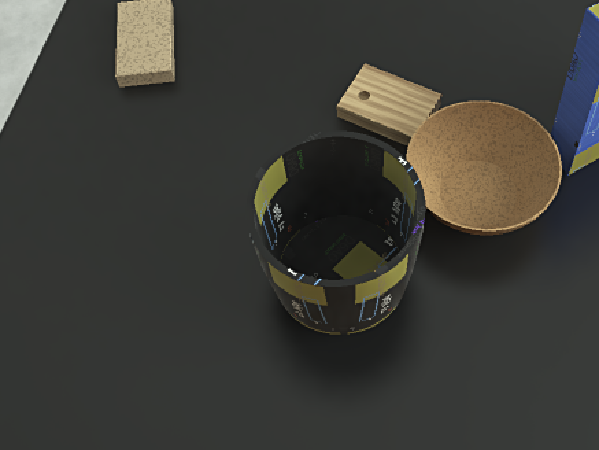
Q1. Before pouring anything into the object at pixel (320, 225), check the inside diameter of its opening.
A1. ~92 mm

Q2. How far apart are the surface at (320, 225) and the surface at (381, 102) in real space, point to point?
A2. ~101 mm

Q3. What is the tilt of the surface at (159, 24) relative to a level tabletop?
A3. ~0°

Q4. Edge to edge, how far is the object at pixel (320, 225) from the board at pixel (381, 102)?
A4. ~60 mm

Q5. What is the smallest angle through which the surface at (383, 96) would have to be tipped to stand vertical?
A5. ~90°

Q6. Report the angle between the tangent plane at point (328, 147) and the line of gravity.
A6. ~2°

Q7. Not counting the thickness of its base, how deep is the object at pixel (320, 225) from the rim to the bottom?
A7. ~81 mm

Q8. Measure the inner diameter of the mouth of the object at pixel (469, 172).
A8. ~95 mm

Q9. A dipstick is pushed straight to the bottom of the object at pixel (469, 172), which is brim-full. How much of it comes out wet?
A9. ~37 mm

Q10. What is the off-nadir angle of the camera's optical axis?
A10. ~29°

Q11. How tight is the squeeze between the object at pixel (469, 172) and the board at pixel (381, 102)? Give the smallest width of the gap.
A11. ~16 mm

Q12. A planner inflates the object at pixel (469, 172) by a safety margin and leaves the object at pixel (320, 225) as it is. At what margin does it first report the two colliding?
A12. ~10 mm

